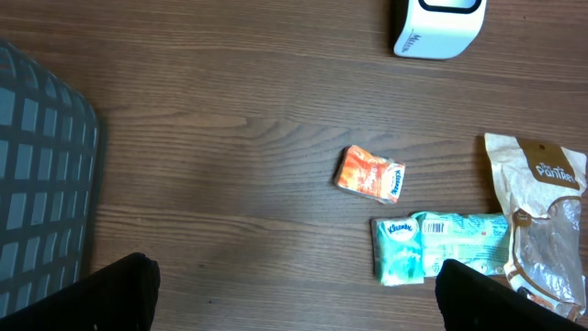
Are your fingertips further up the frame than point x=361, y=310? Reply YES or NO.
YES

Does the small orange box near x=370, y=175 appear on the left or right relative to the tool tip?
right

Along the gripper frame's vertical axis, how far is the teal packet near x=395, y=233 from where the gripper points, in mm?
down 149 millimeters

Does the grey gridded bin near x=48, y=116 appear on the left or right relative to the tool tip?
left

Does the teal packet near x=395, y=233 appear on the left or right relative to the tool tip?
right

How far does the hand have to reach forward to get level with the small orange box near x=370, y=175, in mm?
237 millimeters

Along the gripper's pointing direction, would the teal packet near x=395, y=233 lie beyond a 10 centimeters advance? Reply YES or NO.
YES

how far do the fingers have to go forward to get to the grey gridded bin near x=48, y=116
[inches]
6.4 inches

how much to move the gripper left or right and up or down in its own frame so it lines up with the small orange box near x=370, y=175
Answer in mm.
right 87 millimeters and down 90 millimeters

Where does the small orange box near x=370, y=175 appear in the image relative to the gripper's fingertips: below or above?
above

